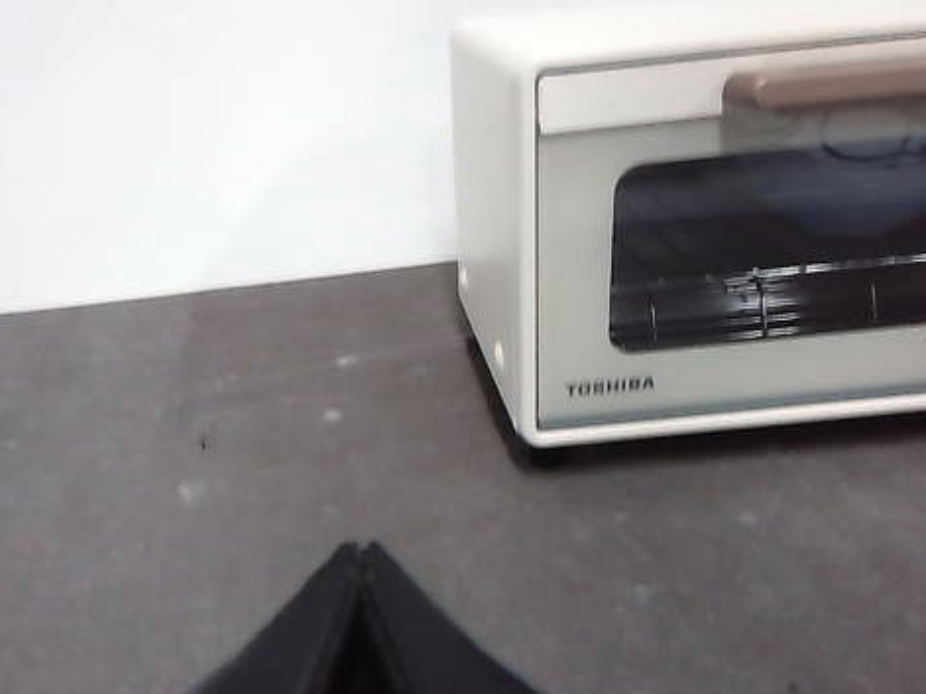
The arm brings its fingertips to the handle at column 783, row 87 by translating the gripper 6.1 inches right, 2.4 inches up and 9.6 inches forward.
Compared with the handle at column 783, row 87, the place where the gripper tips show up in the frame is lower.
